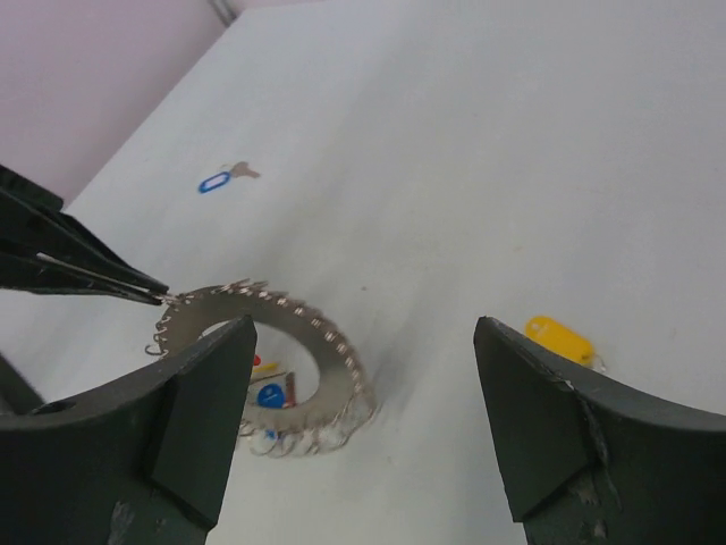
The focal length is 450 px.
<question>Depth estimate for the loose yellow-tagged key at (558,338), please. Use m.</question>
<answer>About 0.301 m.</answer>
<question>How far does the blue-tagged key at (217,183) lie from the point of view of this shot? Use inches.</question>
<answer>About 22.2 in.</answer>
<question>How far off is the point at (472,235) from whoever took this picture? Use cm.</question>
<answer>About 37.5 cm.</answer>
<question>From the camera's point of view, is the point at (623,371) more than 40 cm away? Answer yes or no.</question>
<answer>No.</answer>
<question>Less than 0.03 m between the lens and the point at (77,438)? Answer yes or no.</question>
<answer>No.</answer>
